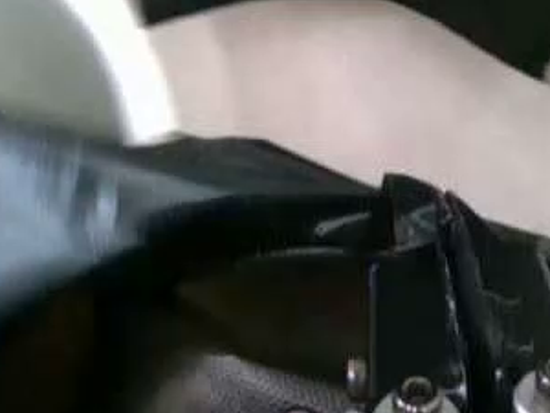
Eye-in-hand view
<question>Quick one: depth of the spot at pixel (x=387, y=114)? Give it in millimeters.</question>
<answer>494 millimeters or so.</answer>
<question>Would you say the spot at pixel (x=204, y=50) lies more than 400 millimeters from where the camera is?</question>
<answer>yes</answer>
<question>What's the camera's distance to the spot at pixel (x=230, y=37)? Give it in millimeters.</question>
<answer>525 millimeters.</answer>
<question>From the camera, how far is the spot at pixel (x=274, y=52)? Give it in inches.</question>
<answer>20.1 inches from the camera.</answer>
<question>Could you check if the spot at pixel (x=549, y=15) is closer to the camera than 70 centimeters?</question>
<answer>yes</answer>
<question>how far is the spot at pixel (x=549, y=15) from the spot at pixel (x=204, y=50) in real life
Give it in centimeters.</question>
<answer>The distance is about 30.7 centimeters.</answer>
